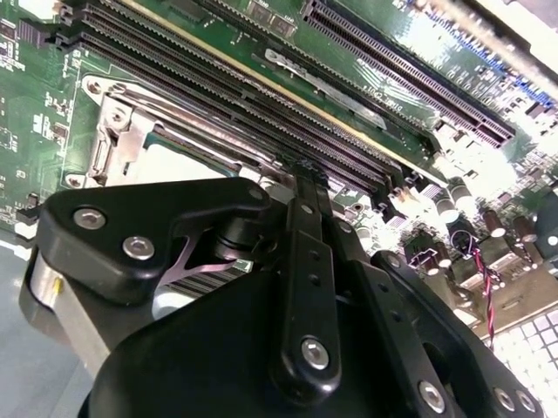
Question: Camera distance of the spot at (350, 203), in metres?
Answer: 0.168 metres

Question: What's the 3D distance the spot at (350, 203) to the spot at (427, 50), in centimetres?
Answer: 7.4 centimetres

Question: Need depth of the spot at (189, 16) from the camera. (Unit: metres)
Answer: 0.098 metres

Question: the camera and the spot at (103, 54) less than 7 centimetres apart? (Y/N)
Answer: N

